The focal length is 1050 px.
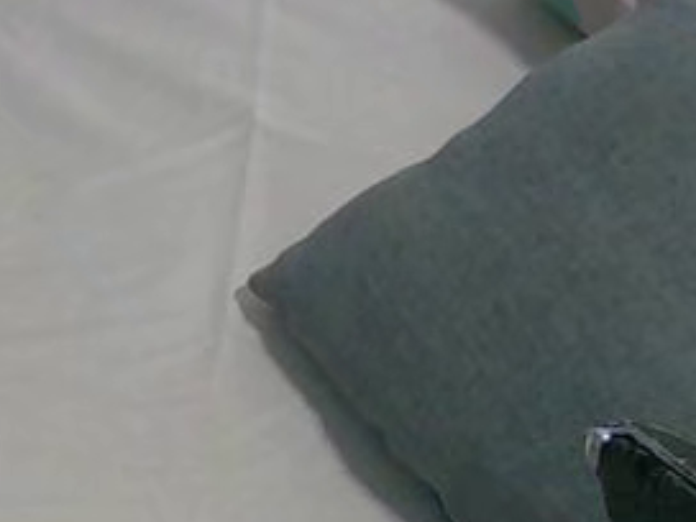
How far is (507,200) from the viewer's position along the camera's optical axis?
0.349 metres

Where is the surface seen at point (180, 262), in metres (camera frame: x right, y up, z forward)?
(-0.080, 0.000, 0.488)

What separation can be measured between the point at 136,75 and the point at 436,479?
12.53 inches

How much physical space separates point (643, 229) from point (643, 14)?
85mm

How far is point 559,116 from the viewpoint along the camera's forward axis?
350mm

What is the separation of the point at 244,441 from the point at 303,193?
137 millimetres

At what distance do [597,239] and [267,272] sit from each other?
15.5cm

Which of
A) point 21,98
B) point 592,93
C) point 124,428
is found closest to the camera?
point 592,93

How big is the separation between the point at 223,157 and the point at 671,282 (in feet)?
0.912

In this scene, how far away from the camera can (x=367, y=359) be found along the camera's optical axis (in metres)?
0.377

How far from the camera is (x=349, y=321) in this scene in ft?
1.265

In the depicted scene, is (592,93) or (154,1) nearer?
(592,93)

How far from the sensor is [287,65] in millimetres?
567

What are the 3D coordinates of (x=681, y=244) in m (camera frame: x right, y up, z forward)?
(0.093, 0.004, 0.307)

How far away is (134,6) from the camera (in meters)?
0.610

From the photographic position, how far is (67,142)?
0.546m

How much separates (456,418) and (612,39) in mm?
134

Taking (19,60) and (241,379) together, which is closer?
(241,379)

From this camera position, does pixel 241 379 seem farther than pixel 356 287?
Yes

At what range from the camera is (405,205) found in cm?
38.1

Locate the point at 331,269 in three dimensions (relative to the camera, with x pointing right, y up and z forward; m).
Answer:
(-0.007, -0.003, 0.397)

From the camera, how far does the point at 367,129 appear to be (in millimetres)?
530

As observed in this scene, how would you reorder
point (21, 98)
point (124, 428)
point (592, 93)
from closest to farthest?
1. point (592, 93)
2. point (124, 428)
3. point (21, 98)
